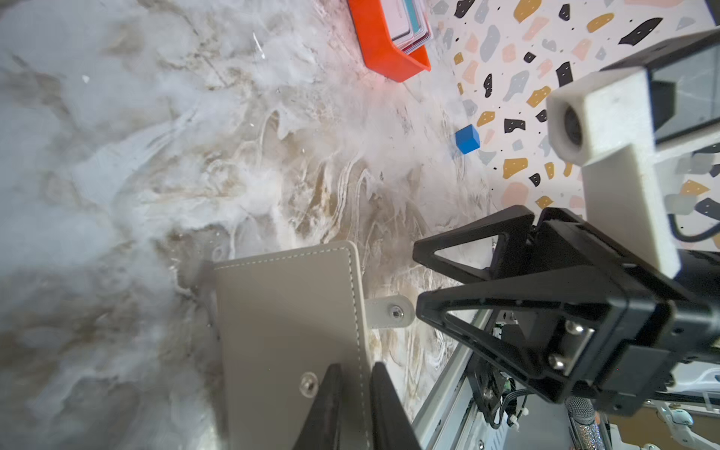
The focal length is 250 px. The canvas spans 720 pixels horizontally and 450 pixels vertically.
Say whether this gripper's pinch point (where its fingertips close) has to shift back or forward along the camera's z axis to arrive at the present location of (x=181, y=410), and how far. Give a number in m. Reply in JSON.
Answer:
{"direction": "forward", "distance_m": 0.018}

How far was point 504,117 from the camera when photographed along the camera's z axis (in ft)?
1.855

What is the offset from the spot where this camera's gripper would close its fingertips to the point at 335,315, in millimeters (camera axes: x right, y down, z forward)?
(-7, -23, 1)

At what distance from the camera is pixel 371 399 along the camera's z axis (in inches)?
3.41

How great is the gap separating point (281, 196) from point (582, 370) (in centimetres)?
18.2

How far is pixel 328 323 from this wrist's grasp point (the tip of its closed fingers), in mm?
22

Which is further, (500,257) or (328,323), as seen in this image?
(500,257)

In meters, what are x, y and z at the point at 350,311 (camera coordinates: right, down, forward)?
(-0.002, 0.026, 0.093)

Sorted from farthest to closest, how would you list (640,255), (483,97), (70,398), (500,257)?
(483,97) > (500,257) > (640,255) > (70,398)

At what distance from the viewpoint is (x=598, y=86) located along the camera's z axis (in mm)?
99

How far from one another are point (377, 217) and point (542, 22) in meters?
0.567

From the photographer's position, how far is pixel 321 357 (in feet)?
0.316

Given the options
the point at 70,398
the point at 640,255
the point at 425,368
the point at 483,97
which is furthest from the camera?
the point at 483,97

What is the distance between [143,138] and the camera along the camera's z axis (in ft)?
0.411

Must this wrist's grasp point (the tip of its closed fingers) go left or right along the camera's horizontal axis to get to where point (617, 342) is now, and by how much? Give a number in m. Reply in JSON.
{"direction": "right", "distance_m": 0.108}

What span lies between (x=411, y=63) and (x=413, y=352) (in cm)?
29.1

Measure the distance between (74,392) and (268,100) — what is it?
0.579 ft

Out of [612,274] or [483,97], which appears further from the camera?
[483,97]

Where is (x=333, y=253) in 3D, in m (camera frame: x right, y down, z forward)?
(-0.008, 0.006, 0.096)

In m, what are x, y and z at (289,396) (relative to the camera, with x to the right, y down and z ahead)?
(-0.026, 0.060, 0.101)

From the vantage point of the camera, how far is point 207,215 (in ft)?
0.453

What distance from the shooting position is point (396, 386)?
0.213 meters

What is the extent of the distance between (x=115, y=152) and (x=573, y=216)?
0.256m

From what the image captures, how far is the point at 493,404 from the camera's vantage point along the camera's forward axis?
303 mm

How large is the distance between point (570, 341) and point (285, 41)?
0.870 ft

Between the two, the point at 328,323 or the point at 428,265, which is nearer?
the point at 328,323

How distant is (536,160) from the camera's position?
0.550 m
